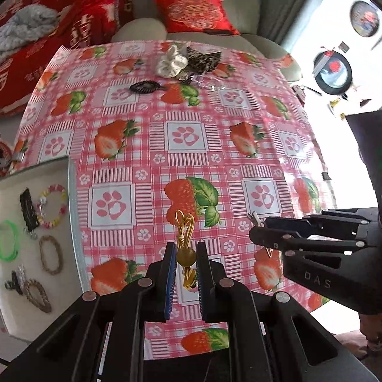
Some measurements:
how much further back is the tray seen at x=73, y=205 compared to the amber bead seen at x=186, y=256
Use inches. Digits only.
4.3
In this picture, how far from the camera is the dark coil seen at x=145, y=86 (inches)? Digits only.
13.3
How much more depth does the tablecloth seen at x=185, y=147 have than the surface at x=154, y=339 (inches)? Digits only.
4.4
The surface at x=237, y=145 is how far from the camera (inches)? Digits only.
13.2
which of the surface at x=184, y=298 and the surface at x=109, y=171 does the camera see from farther away
surface at x=109, y=171
